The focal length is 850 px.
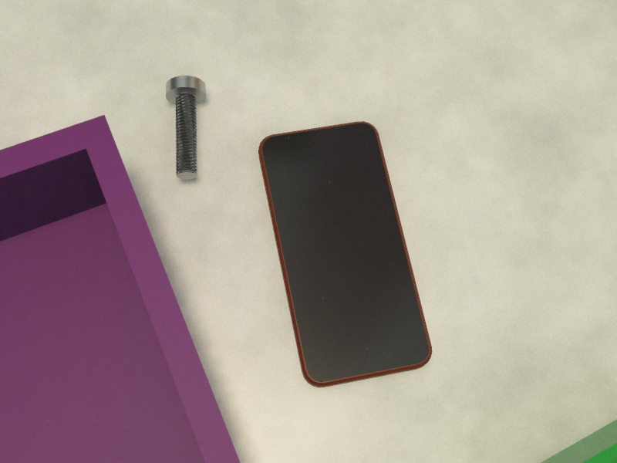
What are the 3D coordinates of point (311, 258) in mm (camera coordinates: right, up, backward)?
(1, -15, -462)

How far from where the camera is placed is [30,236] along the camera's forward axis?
1.509ft

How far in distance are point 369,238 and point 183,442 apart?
0.481ft

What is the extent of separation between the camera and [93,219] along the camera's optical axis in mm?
466

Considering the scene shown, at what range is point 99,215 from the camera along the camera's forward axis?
0.467 metres

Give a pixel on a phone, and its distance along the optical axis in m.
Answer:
[342, 255], 0.464 m

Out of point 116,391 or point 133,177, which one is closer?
point 116,391

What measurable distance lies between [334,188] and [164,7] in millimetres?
157

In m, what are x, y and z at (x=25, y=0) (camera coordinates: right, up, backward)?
(-0.170, 0.139, -0.510)

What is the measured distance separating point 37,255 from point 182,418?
0.119m

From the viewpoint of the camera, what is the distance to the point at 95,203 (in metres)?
0.463

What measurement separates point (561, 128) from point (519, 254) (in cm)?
8.6

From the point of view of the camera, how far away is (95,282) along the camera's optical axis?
0.454m

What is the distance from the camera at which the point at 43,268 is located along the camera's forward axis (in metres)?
0.455

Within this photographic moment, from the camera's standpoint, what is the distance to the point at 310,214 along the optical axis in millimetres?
470

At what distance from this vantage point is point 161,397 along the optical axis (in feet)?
1.436

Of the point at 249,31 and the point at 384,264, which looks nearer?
the point at 384,264
